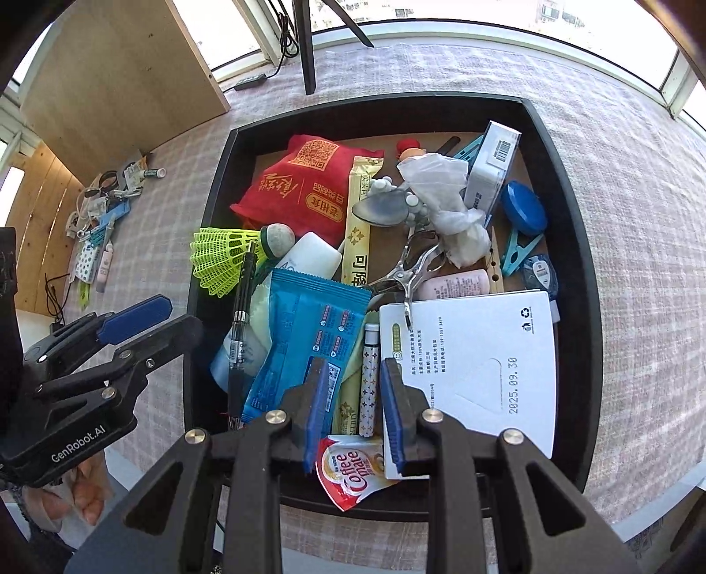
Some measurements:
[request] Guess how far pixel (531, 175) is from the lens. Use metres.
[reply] 0.200 m
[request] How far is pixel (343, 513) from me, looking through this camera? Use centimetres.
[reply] 14.0 cm
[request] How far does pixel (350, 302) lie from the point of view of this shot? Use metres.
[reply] 0.174 m
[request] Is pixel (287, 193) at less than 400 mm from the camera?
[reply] yep
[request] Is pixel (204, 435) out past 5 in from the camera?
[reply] nope
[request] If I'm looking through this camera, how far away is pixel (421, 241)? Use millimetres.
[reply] 193 mm
